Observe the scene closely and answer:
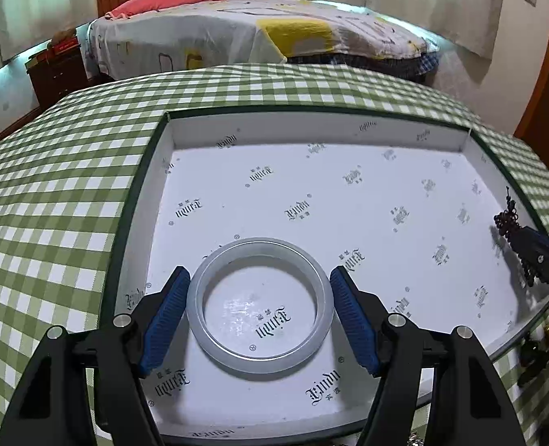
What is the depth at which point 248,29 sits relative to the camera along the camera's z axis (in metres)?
0.36

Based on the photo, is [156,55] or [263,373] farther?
[156,55]

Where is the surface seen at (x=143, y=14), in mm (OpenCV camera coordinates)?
(-840, -1357, 1030)

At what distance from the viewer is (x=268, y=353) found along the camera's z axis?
0.354ft

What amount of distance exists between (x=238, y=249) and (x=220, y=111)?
118 mm

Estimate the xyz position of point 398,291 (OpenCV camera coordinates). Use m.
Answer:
(0.074, 0.041, 0.133)

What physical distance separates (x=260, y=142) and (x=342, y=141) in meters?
0.08

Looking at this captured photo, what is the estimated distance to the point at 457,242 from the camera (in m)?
0.16

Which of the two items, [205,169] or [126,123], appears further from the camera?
[126,123]

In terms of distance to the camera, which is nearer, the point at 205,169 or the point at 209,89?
the point at 205,169

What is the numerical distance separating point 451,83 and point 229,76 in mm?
1607

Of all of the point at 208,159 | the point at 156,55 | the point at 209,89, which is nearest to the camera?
the point at 208,159

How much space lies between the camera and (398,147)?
22.2cm

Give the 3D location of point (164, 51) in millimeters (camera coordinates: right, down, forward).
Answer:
(-328, -515, 572)

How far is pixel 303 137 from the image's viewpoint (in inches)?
8.19

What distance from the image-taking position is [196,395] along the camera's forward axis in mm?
93

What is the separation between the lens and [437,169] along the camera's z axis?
20.9 centimetres

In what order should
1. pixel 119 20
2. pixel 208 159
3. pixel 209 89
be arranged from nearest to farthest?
pixel 208 159, pixel 209 89, pixel 119 20

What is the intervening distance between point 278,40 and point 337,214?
0.41 meters

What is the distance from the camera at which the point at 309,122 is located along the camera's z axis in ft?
0.65

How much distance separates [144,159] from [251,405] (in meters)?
0.15

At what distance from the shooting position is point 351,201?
0.568 ft

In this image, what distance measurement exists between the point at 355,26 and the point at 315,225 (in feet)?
3.00
